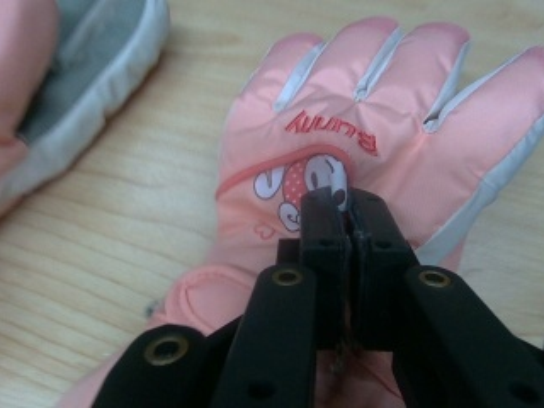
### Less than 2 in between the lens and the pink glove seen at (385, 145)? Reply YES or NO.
NO

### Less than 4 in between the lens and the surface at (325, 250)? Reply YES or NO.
YES

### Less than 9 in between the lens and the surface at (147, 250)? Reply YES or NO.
YES

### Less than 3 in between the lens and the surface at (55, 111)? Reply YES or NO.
NO

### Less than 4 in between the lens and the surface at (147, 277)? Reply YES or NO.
NO

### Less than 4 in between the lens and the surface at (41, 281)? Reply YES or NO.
NO

